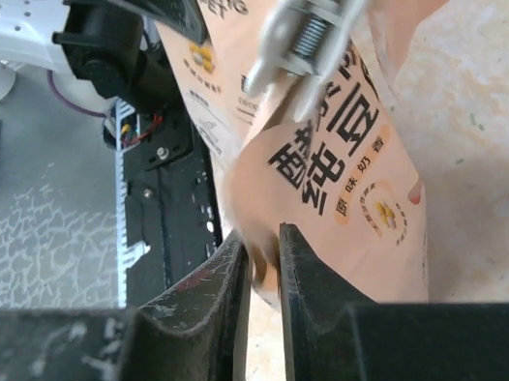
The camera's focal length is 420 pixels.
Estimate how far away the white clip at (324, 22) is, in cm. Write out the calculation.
True size ≈ 2.1 cm
Edges: (279, 1), (350, 34)
Size in pixels = √((350 − 279)² + (34 − 1)²) = 78 px
Distance from the camera = focal length × true size / size in pixels = 420 × 2.1 / 78 = 11.3 cm
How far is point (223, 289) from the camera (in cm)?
8.7
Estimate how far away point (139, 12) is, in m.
0.245
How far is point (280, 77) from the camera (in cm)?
12.3
